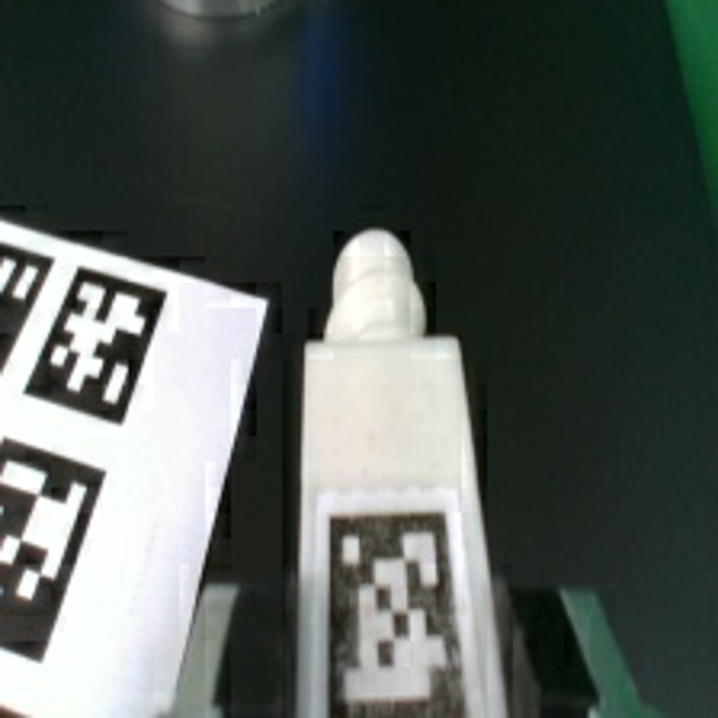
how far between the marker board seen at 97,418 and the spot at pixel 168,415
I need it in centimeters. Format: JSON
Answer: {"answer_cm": 3.0}
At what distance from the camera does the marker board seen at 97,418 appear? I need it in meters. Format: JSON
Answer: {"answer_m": 0.224}
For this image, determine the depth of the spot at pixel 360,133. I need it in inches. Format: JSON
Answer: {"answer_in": 12.5}
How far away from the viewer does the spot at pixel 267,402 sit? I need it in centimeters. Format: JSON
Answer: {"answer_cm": 23.4}
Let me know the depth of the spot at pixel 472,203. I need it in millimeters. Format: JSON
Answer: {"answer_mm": 298}
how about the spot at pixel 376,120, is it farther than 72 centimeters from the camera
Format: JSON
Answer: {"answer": false}
